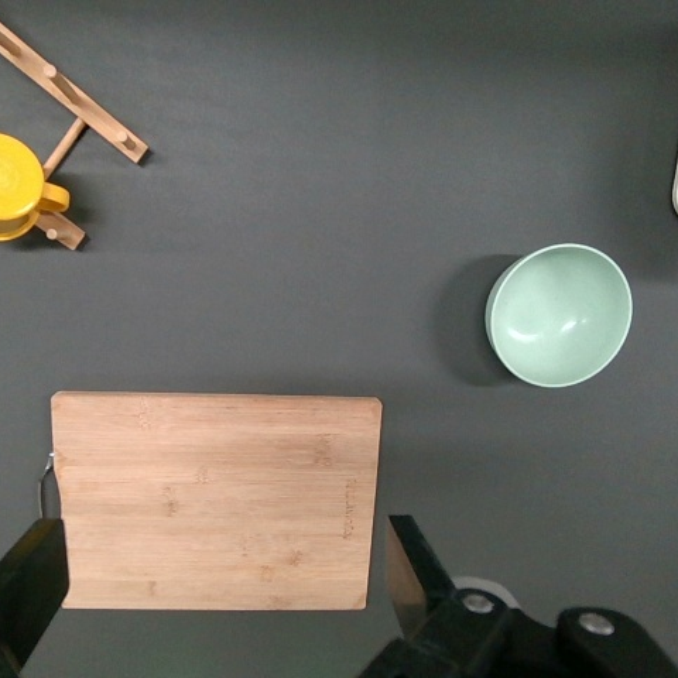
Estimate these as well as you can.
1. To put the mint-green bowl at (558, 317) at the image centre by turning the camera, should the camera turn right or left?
right
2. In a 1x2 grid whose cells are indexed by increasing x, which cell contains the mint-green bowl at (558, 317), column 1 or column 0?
column 1
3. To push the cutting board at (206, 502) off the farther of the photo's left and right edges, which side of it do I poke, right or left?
left
